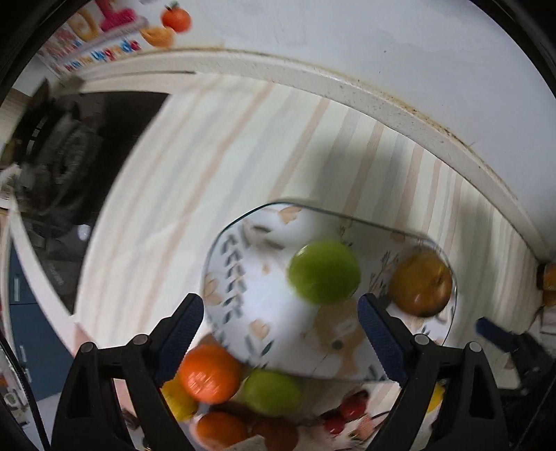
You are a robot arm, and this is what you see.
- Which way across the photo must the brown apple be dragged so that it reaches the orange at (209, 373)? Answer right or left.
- Left.
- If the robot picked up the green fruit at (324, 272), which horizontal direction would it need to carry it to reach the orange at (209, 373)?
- Left.
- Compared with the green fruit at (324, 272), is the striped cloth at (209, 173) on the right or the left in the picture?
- Left.
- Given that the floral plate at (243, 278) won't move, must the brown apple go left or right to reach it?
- Left.
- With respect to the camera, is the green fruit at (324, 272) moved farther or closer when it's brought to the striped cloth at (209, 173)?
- Farther.
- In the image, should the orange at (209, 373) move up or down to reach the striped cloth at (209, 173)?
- Up.
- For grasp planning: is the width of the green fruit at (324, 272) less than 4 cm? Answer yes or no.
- No.
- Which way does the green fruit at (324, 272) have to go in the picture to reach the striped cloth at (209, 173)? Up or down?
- Up.
